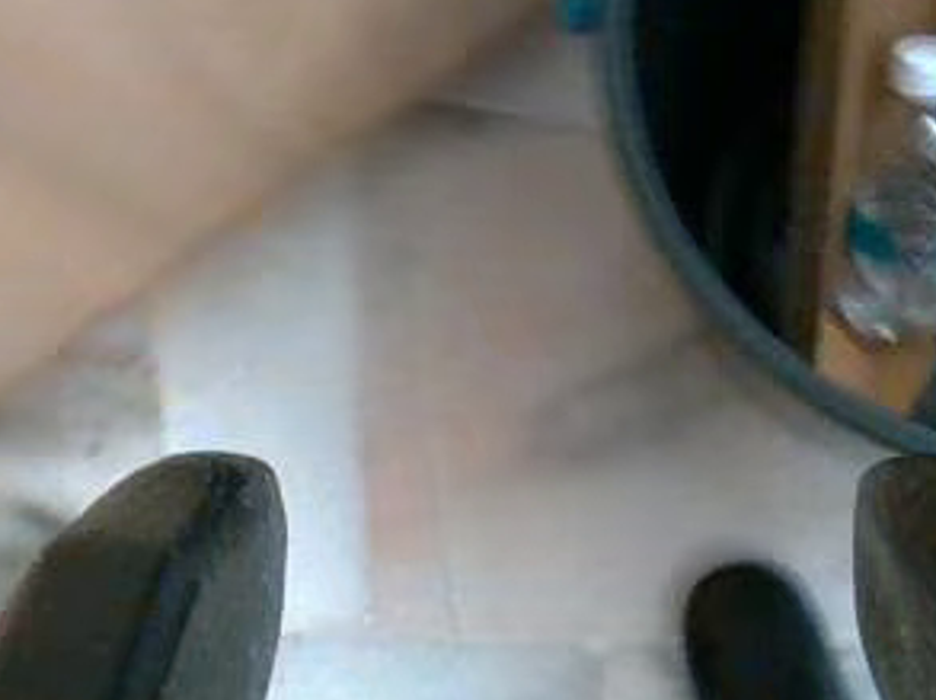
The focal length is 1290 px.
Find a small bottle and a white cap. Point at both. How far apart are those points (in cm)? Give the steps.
Small bottle: at (908, 206), depth ≈ 57.5 cm
White cap: at (931, 71), depth ≈ 54.2 cm
Difference in the image plane ≈ 5.2 cm
Depth difference = 57.5 - 54.2 = 3.3 cm
Straight-line distance = √(difference in the image plane² + depth difference²) = √(5.2² + 3.3²) = 6.2 cm
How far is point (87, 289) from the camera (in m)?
0.600
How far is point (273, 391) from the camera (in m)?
0.712
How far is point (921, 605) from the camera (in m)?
0.089
